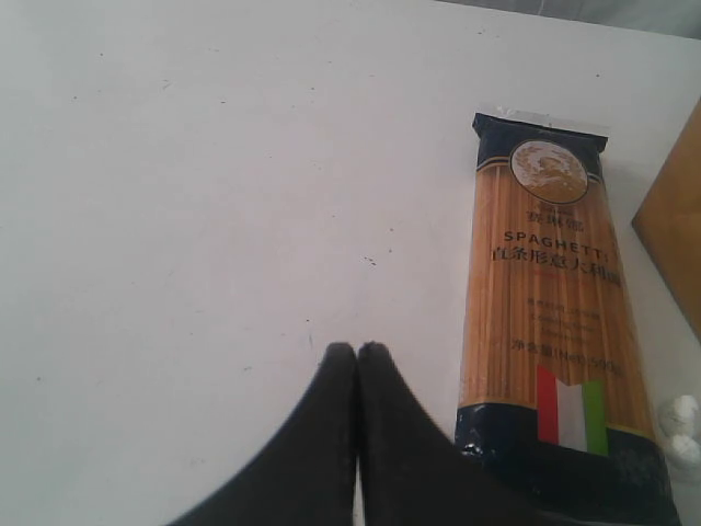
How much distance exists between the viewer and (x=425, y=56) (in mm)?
549

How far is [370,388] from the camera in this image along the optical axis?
0.308ft

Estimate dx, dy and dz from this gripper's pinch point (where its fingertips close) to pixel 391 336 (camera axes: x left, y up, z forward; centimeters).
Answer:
(-2.1, -2.1, 17.1)

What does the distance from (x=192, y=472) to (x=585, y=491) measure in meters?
0.162

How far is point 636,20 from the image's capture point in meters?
0.707

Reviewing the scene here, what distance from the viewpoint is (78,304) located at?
0.956 feet

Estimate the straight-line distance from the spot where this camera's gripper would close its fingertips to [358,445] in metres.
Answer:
0.026

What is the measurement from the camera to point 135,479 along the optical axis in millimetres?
228

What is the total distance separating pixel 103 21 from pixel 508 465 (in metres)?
0.551

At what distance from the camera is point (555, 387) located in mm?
245

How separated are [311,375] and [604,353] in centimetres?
14.2

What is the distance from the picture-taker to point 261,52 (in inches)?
20.81

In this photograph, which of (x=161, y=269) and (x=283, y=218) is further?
(x=283, y=218)

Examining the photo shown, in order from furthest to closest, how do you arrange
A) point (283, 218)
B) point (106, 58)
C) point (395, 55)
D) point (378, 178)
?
point (395, 55), point (106, 58), point (378, 178), point (283, 218)

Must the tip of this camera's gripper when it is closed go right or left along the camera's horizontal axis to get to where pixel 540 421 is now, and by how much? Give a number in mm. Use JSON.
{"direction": "right", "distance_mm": 80}

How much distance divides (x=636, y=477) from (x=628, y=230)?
194 millimetres

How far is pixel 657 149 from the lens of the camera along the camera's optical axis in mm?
451

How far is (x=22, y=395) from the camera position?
0.826 feet

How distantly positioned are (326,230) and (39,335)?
0.168 metres

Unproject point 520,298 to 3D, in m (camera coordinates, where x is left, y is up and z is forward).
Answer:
(-0.089, -0.031, 0.282)

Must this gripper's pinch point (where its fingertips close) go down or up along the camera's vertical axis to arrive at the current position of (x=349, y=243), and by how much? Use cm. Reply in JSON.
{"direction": "up", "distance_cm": 2.9}

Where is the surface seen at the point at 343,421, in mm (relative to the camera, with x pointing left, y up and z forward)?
(1, -29, 85)

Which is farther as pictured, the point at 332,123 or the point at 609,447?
the point at 332,123

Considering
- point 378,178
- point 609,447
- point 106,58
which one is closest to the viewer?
point 609,447

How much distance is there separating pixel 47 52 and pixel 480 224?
1.384 ft

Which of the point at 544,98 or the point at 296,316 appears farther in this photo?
the point at 544,98

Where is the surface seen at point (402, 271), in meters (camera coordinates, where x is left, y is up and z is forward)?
(-0.032, -0.020, 0.326)
